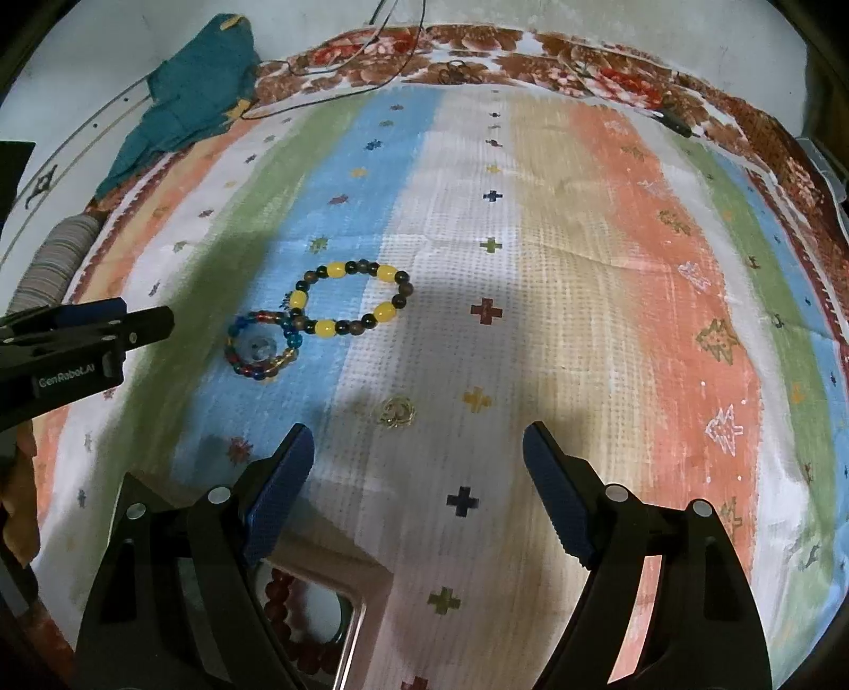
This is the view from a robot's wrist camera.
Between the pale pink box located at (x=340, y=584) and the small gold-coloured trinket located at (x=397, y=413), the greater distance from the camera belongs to the small gold-coloured trinket.
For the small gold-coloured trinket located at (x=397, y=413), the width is 0.8 inches.
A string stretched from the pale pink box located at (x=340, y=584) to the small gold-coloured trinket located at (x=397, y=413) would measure 4.1 inches.
